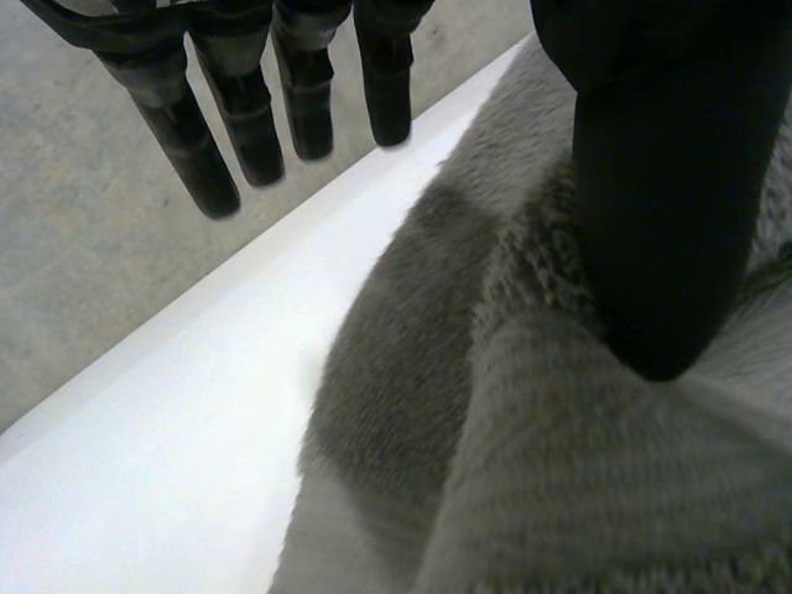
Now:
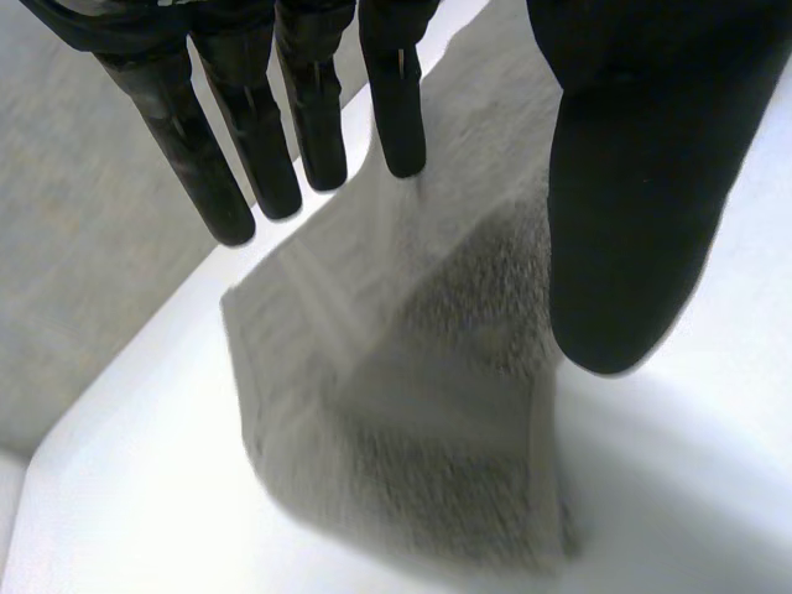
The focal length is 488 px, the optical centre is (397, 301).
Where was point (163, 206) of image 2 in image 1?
[168, 222]
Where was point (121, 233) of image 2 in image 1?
[121, 242]
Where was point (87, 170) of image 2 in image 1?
[98, 177]
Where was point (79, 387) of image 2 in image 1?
[51, 386]
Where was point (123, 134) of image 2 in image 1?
[140, 147]
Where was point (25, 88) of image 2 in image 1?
[53, 92]
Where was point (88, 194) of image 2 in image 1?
[95, 201]
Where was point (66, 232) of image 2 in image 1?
[66, 233]
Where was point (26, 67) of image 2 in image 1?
[58, 73]
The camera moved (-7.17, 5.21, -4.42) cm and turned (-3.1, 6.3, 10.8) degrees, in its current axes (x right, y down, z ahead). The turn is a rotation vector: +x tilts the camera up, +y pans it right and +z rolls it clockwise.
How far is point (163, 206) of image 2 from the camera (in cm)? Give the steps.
In image 1: (168, 222)
Lens distortion: small
Corrected for the turn = (168, 222) rotated by (3.1, -6.3, -10.8) degrees = (82, 242)
Disparity in x = 82 - 163 = -81 px
Pixels from centre = 82 - 397 = -315 px
Depth = (focal length * move right - pixels from centre * move ahead) / disparity = (488 * (-7.17) - (-315) * (-4.42)) / (-81) = (-3498.96 - 1392.3) / (-81) = -4891.26 / (-81) = 60.4 cm
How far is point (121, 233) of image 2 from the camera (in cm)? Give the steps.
In image 1: (121, 242)
Lens distortion: small
Corrected for the turn = (121, 242) rotated by (3.1, -6.3, -10.8) degrees = (34, 272)
Disparity in x = 34 - 121 = -87 px
Pixels from centre = 34 - 397 = -363 px
Depth = (focal length * move right - pixels from centre * move ahead) / disparity = (488 * (-7.17) - (-363) * (-4.42)) / (-87) = (-3498.96 - 1604.46) / (-87) = -5103.42 / (-87) = 58.7 cm
